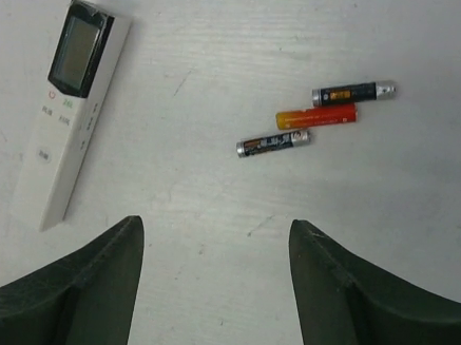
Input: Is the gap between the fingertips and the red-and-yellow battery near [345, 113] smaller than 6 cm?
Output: No.
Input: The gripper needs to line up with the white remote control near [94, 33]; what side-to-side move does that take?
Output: 7.0 cm to the left.
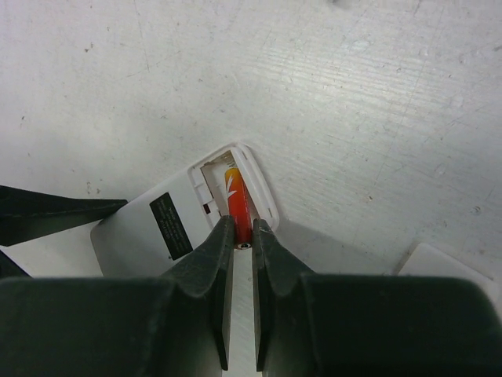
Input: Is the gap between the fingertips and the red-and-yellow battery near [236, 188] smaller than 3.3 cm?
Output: Yes.
